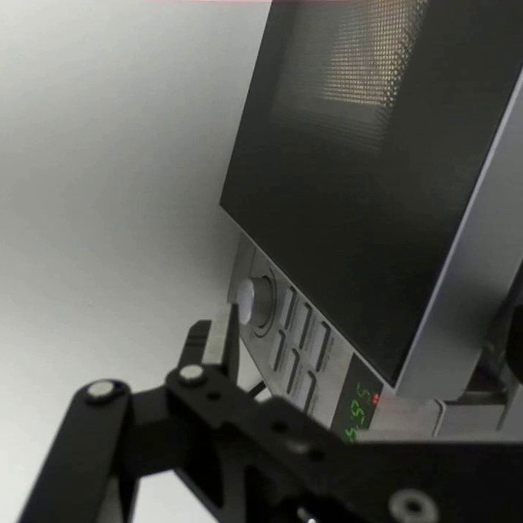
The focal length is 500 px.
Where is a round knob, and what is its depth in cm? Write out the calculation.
Position in the image: (253, 295)
Endpoints: (252, 278), (257, 326)
Span in the image = √((257 - 252)² + (326 - 278)²) = 48 px
Actual span ≈ 3.0 cm
Depth = focal length · actual span / span in the image = 500 · 3.0 / 48 = 31.2 cm
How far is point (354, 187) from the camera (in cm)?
19.9
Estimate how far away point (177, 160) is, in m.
0.35
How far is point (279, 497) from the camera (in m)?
0.08
